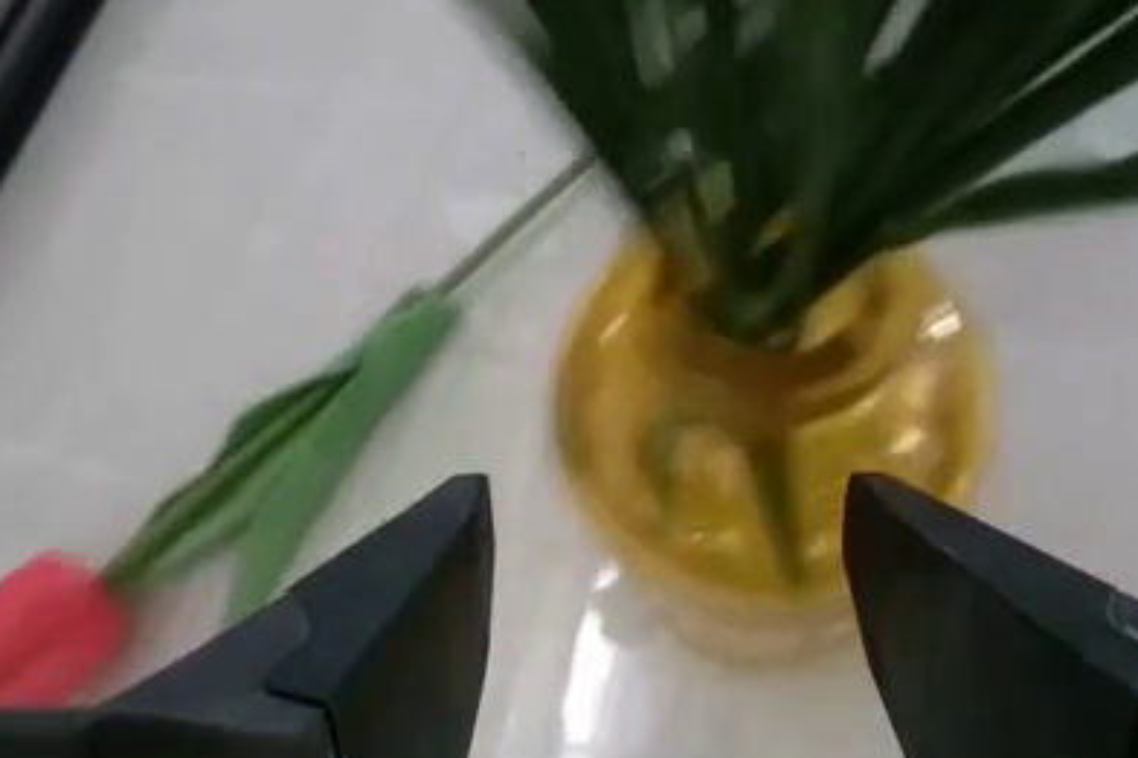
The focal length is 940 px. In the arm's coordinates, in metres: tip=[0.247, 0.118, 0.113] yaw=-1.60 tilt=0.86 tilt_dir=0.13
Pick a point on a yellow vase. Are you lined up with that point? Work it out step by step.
Yellow vase: at (773, 434)
Where the gripper would land, going straight down: (686, 571)
Gap right in the image ~ 0.013 m
Gap up in the image ~ 0.012 m
Image right, in the arm's axes = (cos(yaw), sin(yaw)) = (cos(-1.60), sin(-1.60)) = (-0.029, -1.000)
Image up, in the arm's axes = (-sin(yaw), cos(yaw)) = (1.000, -0.029)
Move = gap right * image right + gap up * image up = 0.013 * (-0.029, -1.000) + 0.012 * (1.000, -0.029) = (0.012, -0.013) m
Target = tip + move = (0.247, 0.118) + (0.012, -0.013) = (0.259, 0.105) m
Distance to move = sqrt(0.012**2 + (-0.013)**2) = 0.018 m
Lined up (within 0.02 m)? 0.018 < 0.02, so yes
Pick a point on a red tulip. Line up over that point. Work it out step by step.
Red tulip: at (24, 634)
Where the gripper would land, going straight down: (686, 571)
Gap right in the image ~ -0.158 m
Gap up in the image ~ 0.011 m, after correcting for the viewing angle (in raw pixels, the point is below the landing spot)
Image right, in the arm's axes = (cos(yaw), sin(yaw)) = (cos(-1.60), sin(-1.60)) = (-0.029, -1.000)
Image up, in the arm's axes = (-sin(yaw), cos(yaw)) = (1.000, -0.029)
Move = gap right * image right + gap up * image up = -0.158 * (-0.029, -1.000) + 0.011 * (1.000, -0.029) = (0.016, 0.158) m
Target = tip + move = (0.247, 0.118) + (0.016, 0.158) = (0.263, 0.276) m
Distance to move = sqrt(0.016**2 + 0.158**2) = 0.159 m
Lined up before moving (within 0.02 m)? 0.159 >= 0.02, so no
